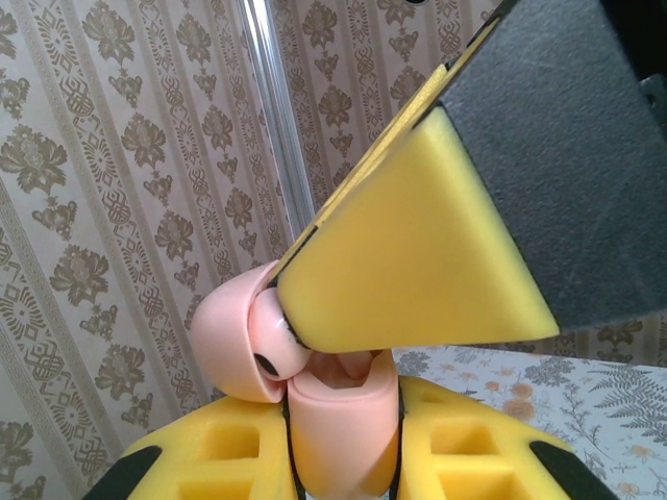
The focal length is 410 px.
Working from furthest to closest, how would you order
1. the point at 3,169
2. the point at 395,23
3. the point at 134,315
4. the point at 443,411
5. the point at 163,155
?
1. the point at 395,23
2. the point at 163,155
3. the point at 134,315
4. the point at 3,169
5. the point at 443,411

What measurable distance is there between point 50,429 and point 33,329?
0.377 ft

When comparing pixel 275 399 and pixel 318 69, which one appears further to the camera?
pixel 318 69

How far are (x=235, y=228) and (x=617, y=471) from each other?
1.996ft

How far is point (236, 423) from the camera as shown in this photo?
0.069 metres

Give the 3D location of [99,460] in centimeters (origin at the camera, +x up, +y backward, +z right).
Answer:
(-25.8, -49.2, -29.1)

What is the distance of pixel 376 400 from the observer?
6.6 centimetres

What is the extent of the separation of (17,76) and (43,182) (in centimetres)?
11.1

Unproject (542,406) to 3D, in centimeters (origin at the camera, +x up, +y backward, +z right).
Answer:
(-20.7, -53.2, 27.2)

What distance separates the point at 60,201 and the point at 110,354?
196 mm

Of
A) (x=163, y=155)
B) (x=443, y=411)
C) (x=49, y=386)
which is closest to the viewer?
(x=443, y=411)

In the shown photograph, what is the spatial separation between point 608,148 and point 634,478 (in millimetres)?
520

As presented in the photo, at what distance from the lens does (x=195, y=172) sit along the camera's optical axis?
2.045 ft

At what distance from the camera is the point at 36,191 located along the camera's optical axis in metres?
0.438

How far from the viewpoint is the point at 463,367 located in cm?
64.1

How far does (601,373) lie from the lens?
56.6cm

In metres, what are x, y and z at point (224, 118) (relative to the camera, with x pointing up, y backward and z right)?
(0.221, -0.675, -0.188)

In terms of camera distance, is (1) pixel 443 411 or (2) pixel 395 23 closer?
(1) pixel 443 411

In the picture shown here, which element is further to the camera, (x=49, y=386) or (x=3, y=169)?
(x=49, y=386)

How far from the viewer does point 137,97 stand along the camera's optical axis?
0.540 m

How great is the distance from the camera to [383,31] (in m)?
0.640

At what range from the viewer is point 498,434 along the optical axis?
0.212 ft

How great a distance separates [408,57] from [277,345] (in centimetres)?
66.6
